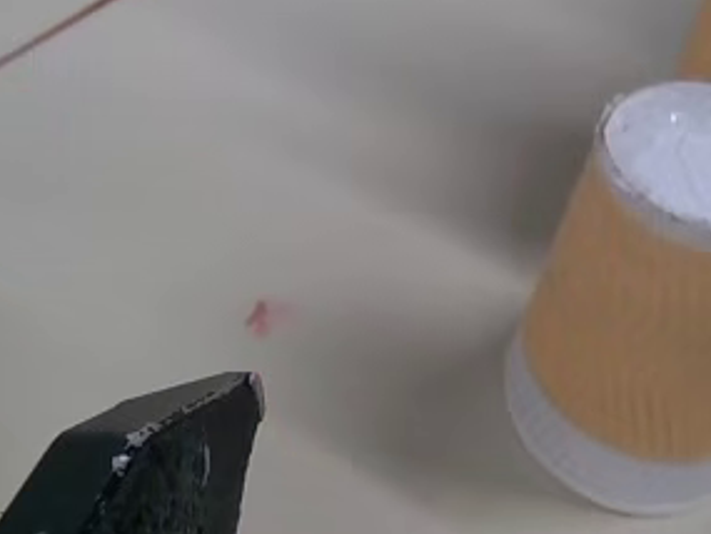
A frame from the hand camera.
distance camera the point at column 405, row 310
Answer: approx. 26.8 cm
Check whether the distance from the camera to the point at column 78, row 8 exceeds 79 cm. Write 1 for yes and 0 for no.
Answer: 0
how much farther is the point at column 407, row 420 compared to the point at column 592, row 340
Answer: approx. 3.7 cm
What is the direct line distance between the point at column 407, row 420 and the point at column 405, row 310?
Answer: approx. 3.5 cm
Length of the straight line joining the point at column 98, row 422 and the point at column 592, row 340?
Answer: approx. 14.4 cm
